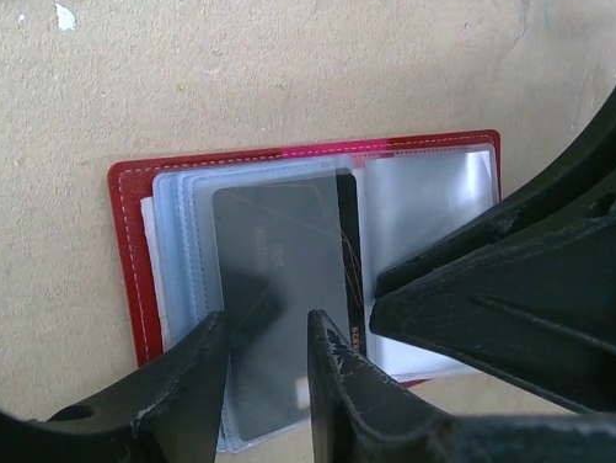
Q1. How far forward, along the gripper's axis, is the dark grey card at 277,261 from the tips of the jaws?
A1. 2.0 centimeters

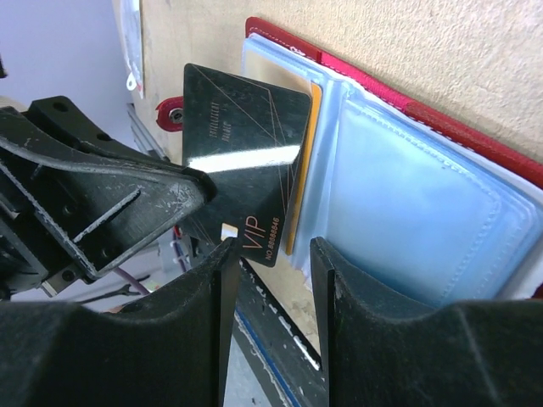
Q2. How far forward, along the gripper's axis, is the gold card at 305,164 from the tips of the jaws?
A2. 1.5 centimeters

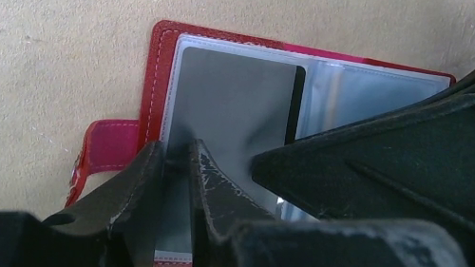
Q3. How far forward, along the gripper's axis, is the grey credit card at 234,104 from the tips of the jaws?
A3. 1.9 centimeters

